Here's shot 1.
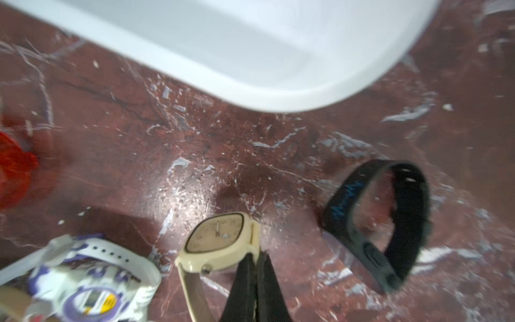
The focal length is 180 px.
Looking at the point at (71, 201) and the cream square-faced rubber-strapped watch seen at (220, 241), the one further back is the point at (71, 201).
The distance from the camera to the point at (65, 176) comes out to five inches.
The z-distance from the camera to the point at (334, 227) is four inches.
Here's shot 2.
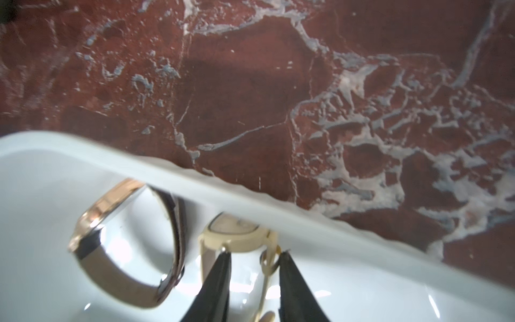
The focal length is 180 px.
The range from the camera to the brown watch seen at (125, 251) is five inches.
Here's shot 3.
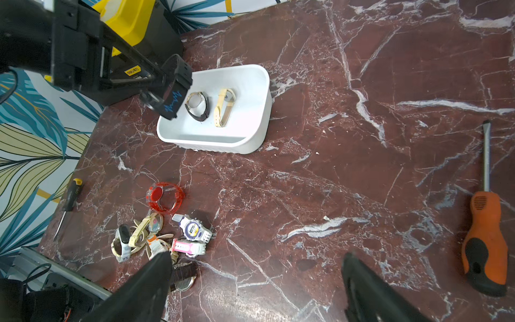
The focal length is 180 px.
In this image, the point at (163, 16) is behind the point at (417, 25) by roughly six inches.
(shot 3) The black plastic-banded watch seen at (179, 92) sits nine inches from the camera.
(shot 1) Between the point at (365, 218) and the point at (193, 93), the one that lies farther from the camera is the point at (365, 218).
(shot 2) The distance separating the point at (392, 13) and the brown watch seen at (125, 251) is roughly nine inches.
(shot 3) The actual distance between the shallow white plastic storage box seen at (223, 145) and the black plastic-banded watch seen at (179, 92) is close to four inches.
